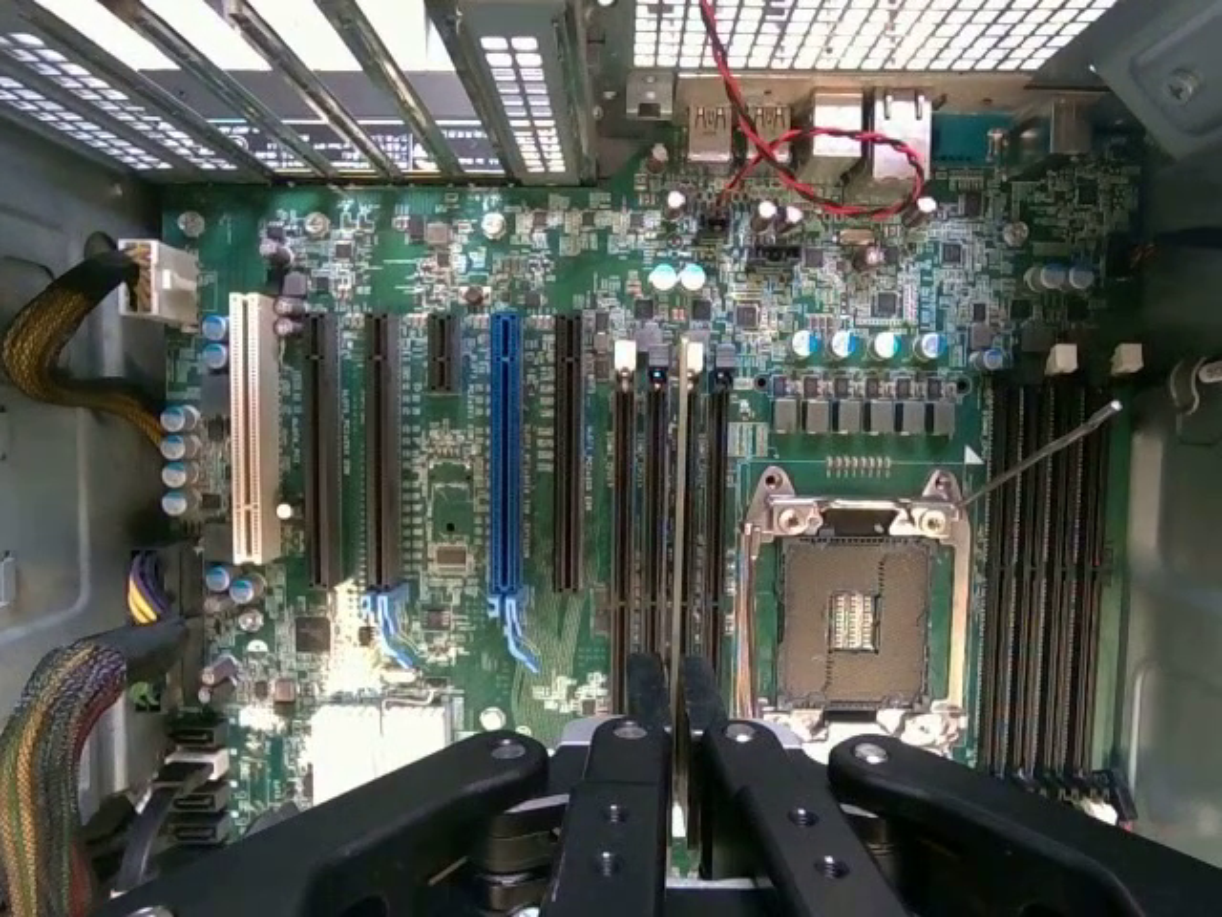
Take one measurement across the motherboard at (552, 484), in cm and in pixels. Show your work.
Actual size ≈ 31.8 cm
Endpoints: (169, 511), (1123, 445)
Size in the image = √((1123 − 169)² + (511 − 445)²) = 956 px
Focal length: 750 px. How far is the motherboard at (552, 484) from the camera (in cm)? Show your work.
Distance = focal length × actual size ÷ size in the image = 750 × 31.8 ÷ 956 = 24.9 cm
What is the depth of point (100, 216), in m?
0.230
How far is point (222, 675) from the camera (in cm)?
24.9
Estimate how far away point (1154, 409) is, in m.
0.242
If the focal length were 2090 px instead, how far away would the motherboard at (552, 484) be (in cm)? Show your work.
Distance = focal length × actual size ÷ size in the image = 2090 × 31.8 ÷ 956 = 69.5 cm
